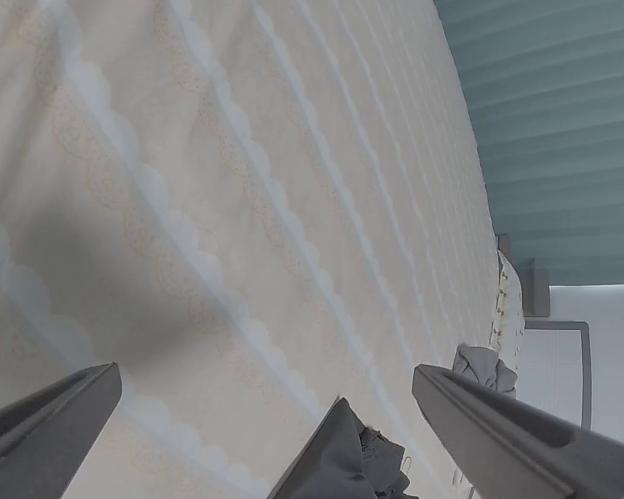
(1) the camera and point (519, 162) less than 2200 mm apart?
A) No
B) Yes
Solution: B) Yes
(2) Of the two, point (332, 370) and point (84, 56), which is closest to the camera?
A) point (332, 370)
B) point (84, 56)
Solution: B) point (84, 56)
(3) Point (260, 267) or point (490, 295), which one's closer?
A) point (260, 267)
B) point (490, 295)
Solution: A) point (260, 267)
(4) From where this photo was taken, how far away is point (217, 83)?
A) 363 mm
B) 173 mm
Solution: B) 173 mm
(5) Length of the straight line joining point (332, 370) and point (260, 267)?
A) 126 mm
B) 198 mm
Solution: A) 126 mm
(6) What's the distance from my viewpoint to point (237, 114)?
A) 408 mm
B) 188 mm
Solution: B) 188 mm
